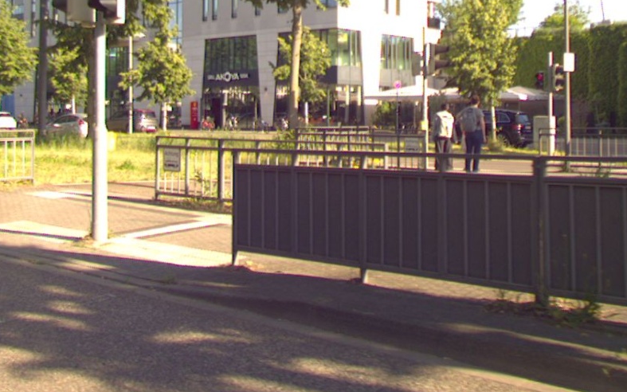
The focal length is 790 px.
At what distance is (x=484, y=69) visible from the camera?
30180mm

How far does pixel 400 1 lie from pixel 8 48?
94.1 ft

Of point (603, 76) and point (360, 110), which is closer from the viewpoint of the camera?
point (603, 76)

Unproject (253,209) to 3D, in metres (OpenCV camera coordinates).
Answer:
(-0.80, 0.17, 10.79)

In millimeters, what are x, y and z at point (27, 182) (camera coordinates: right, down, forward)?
(-5131, -263, 14346)

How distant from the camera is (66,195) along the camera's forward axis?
41.8ft

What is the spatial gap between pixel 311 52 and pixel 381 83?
21230 mm

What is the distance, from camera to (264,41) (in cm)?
5712

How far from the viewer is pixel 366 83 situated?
55380 millimetres

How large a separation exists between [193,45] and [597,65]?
30377 millimetres

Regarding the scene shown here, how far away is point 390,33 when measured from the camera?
5728 cm

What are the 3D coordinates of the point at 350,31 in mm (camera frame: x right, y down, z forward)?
(2546, -11020, 54014)

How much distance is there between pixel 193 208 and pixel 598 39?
4536 cm

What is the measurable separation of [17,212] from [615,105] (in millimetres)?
46224

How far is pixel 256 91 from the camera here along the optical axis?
194 feet

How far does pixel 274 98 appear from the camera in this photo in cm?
5715

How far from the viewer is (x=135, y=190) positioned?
1357 centimetres

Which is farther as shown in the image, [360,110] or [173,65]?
[360,110]

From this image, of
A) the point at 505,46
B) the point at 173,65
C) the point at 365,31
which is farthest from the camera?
the point at 365,31

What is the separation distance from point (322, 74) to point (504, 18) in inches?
412

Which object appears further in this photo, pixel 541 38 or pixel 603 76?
pixel 541 38

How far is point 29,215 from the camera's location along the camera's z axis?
1054cm

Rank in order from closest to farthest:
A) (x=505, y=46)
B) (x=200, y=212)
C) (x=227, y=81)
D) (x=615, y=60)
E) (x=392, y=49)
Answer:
(x=200, y=212)
(x=505, y=46)
(x=615, y=60)
(x=227, y=81)
(x=392, y=49)
